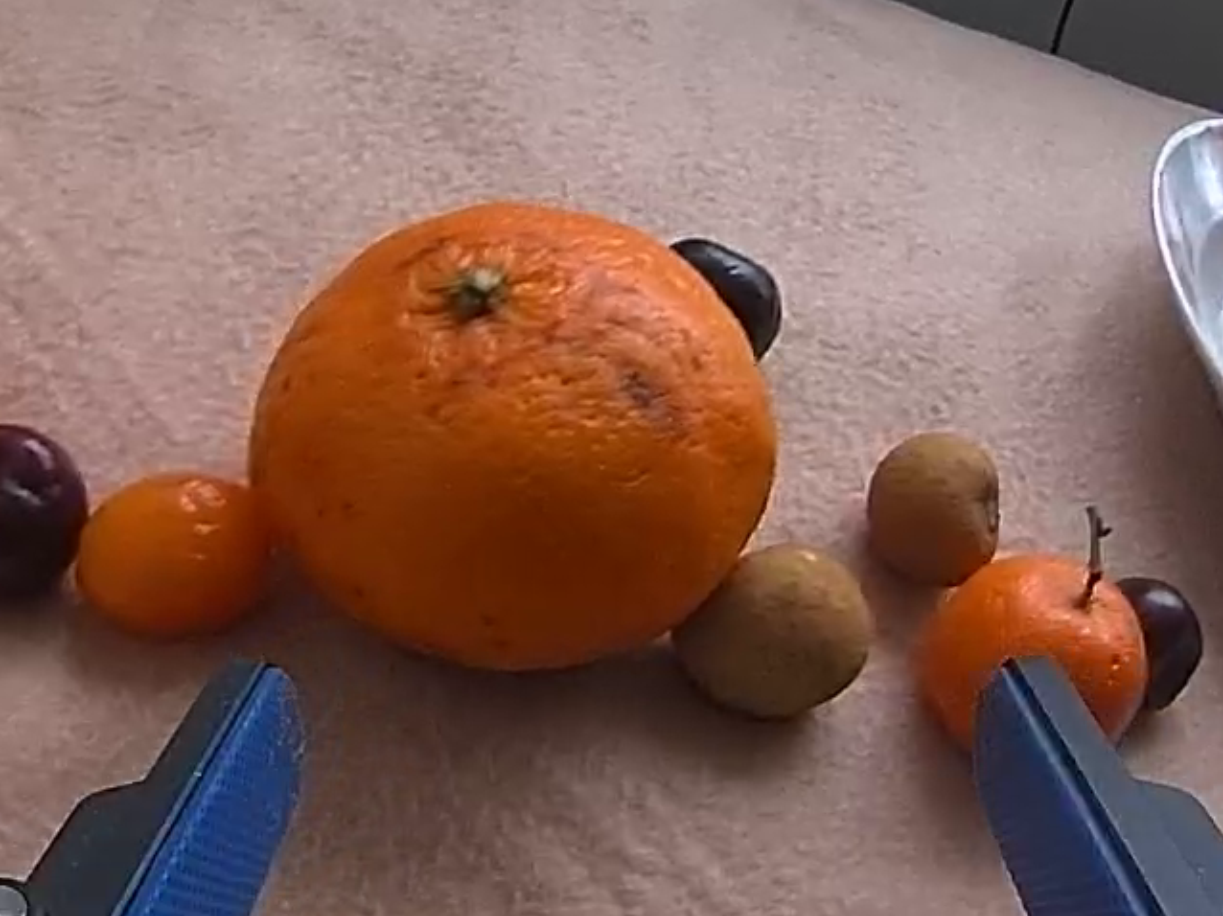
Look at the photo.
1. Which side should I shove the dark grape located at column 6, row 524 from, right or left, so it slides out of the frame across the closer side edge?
right
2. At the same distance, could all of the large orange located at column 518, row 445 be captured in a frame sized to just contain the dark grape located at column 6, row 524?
no
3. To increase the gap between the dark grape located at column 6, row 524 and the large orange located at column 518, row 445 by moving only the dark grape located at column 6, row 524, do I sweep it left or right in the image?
left
